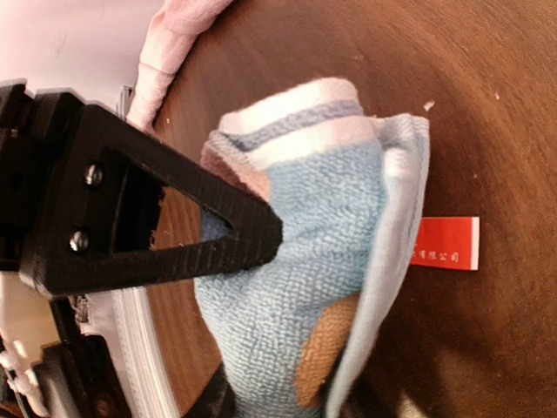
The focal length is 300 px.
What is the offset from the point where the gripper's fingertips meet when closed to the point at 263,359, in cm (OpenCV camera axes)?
(-0.6, -1.8, -2.8)

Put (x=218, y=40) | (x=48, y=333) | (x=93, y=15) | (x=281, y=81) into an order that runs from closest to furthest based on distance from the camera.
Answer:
(x=48, y=333) < (x=281, y=81) < (x=218, y=40) < (x=93, y=15)

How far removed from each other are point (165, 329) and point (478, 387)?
9.47 inches

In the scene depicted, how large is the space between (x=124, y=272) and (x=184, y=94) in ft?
0.650

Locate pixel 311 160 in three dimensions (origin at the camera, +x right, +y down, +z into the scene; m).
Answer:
(0.007, -0.011, 0.071)

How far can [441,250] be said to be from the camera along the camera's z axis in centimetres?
8.1

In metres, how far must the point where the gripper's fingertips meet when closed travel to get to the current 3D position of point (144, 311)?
0.243

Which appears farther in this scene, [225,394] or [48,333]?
[48,333]

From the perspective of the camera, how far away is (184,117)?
226 millimetres

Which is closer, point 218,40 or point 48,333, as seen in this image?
point 48,333

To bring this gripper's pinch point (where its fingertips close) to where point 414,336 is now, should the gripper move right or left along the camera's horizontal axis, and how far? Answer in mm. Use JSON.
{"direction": "right", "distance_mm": 42}

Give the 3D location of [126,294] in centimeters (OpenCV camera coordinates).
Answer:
(-19.5, 11.0, 32.3)

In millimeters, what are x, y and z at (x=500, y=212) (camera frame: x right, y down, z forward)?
(63, 1, 69)

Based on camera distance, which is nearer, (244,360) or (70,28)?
(244,360)

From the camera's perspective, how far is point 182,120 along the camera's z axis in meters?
0.229

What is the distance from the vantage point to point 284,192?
0.256 feet

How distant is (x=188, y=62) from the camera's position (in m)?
0.237

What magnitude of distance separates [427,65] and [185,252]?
0.329ft

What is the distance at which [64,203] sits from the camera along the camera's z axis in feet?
0.239

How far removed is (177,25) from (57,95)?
0.616 feet

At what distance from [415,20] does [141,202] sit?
13.0cm

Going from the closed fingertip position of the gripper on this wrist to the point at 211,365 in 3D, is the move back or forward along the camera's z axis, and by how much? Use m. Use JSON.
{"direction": "forward", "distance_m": 0.083}

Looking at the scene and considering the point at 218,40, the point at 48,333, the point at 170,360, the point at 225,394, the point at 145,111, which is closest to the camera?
the point at 225,394

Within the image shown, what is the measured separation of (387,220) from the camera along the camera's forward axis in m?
0.064

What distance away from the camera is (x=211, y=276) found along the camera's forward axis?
0.277ft

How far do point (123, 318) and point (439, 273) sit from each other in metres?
0.390

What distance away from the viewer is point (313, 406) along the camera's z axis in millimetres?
66
